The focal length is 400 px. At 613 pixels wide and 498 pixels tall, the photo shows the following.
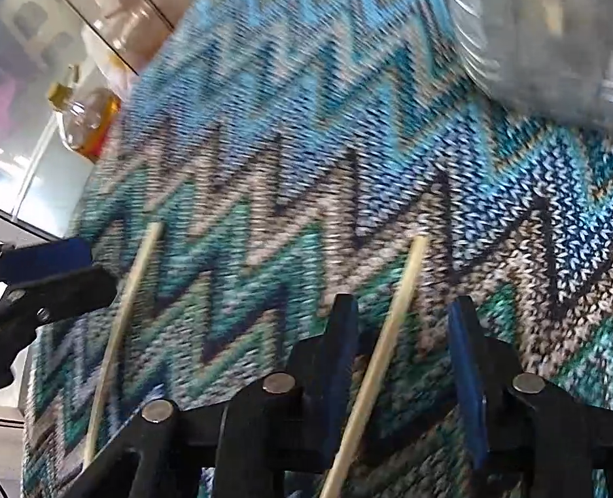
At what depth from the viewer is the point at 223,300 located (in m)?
0.184

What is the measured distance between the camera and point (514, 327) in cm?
12.7

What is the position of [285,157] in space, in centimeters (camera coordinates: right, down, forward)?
(-1.1, -4.3, 19.0)

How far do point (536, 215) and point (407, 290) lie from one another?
0.057 metres

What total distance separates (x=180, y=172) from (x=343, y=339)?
6.11 inches

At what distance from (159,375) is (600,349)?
0.639 ft

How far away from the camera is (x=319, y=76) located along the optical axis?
0.196 metres

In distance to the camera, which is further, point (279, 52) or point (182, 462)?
point (279, 52)

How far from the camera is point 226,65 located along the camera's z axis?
0.229m

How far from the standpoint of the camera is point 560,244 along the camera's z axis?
0.414 ft

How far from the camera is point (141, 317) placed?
20.4 centimetres

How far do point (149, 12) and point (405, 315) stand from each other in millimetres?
573

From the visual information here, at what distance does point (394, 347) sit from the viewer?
14.5 centimetres

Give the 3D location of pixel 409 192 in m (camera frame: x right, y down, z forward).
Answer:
(0.042, -0.023, 0.158)

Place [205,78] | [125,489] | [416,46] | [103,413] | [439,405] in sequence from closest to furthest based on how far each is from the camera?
[125,489], [439,405], [416,46], [103,413], [205,78]

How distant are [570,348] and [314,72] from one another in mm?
177

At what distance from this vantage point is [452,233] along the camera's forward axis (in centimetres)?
14.6

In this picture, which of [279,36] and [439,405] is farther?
[279,36]

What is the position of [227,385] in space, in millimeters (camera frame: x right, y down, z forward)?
(-37, 60, 172)

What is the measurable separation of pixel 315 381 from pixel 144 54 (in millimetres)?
750

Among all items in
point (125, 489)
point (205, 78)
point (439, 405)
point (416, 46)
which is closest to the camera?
point (125, 489)

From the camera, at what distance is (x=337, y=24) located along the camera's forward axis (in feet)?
0.668
